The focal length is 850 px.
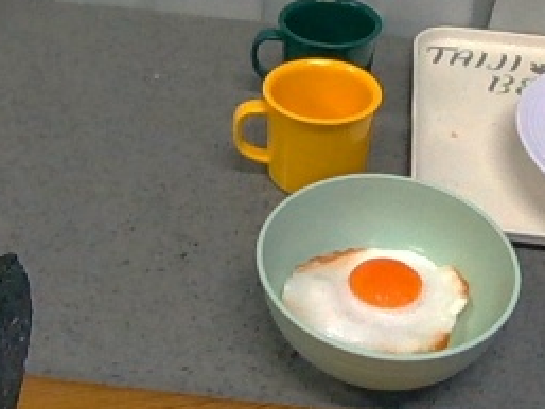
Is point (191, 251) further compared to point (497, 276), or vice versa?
point (191, 251)

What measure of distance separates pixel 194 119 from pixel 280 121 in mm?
124

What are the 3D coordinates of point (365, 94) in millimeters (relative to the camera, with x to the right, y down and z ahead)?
(61, -72, 548)

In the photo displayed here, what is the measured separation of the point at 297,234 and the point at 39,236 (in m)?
0.165

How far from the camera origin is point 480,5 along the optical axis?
73.5 centimetres

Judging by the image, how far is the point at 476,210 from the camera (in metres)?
0.462

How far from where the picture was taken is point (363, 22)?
2.065ft

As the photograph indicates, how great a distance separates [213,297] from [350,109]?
0.161 meters

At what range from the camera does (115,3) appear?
2.555 ft

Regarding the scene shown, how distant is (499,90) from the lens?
2.221ft

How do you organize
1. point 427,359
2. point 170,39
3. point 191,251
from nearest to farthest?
point 427,359
point 191,251
point 170,39

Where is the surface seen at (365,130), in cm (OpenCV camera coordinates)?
(5.9, -4.8, 53.4)

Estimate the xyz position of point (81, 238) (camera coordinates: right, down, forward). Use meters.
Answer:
(-0.116, 0.020, 0.525)

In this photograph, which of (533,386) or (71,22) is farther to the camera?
(71,22)

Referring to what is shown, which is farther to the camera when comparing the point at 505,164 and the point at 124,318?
the point at 505,164

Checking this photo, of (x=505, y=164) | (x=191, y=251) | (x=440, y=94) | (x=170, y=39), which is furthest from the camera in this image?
(x=170, y=39)

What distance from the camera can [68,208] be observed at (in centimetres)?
54.7

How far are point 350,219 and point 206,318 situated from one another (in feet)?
0.323

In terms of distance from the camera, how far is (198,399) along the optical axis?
1.370 feet

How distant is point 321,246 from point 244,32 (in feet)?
1.058

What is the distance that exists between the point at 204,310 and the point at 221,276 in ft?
0.095

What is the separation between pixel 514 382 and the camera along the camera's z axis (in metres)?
0.446

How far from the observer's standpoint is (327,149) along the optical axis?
0.530 meters
